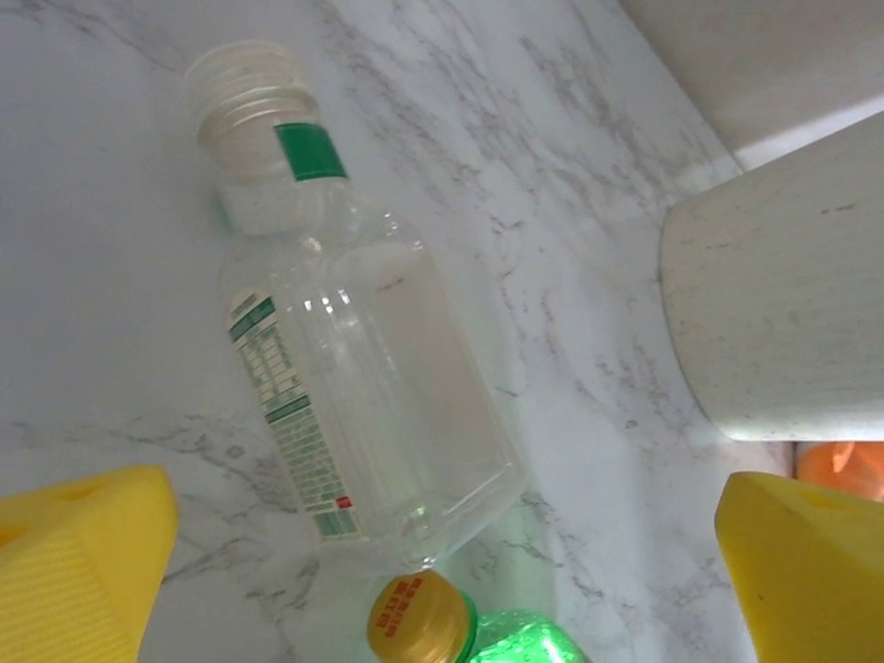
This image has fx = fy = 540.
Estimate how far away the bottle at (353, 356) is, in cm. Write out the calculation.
Actual span ≈ 15.9 cm
Edge pixels: (222, 48), (439, 557)
Apparent span = √((439 - 222)² + (557 - 48)²) = 553 px
Depth = focal length × actual span / apparent span = 540 × 15.9 / 553 = 15.5 cm
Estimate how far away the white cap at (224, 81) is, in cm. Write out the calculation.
Actual span ≈ 3.6 cm
Edge pixels: (185, 93), (296, 61)
Apparent span = √((296 - 185)² + (93 - 61)²) = 116 px
Depth = focal length × actual span / apparent span = 540 × 3.6 / 116 = 16.8 cm
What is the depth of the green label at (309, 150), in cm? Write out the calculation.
Actual span ≈ 1.9 cm
Edge pixels: (298, 123), (321, 177)
Apparent span = √((321 - 298)² + (177 - 123)²) = 59 px
Depth = focal length × actual span / apparent span = 540 × 1.9 / 59 = 17.4 cm
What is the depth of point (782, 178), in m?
0.380
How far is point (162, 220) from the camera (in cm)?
17.1
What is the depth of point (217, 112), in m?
0.162
